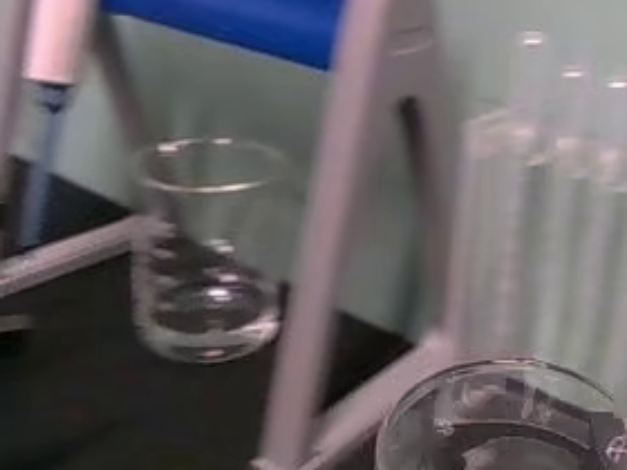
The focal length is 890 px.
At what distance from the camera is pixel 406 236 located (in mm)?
567

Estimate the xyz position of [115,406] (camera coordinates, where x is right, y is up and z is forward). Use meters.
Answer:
(-0.107, -0.094, 0.522)

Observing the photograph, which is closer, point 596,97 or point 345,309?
point 596,97

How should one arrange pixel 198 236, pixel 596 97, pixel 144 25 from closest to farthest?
pixel 596 97 < pixel 198 236 < pixel 144 25

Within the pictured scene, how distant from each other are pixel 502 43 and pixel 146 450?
0.29 m

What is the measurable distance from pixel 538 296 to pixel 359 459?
0.435ft

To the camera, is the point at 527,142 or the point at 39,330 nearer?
the point at 527,142

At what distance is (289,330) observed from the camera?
44.5cm

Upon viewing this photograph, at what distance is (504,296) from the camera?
1.485 ft

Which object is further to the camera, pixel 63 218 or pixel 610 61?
pixel 63 218

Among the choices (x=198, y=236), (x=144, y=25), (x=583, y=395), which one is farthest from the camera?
(x=144, y=25)

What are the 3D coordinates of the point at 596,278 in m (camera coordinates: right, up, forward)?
(0.151, -0.024, 0.459)

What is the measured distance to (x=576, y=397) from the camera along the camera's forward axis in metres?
0.16

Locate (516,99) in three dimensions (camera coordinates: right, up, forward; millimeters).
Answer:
(97, 65, 414)

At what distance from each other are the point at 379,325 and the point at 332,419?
0.415 feet

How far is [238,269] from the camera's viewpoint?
1.805ft

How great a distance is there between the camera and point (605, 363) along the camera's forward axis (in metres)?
0.48

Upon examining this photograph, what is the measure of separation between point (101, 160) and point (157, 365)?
0.28 m

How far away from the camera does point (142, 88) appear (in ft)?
2.38

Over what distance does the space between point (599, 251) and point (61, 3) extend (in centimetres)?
32.9

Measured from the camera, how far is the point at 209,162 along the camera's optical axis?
583 mm

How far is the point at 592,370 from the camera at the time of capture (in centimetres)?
48.6

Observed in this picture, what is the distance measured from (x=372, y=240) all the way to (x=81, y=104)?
0.32 meters
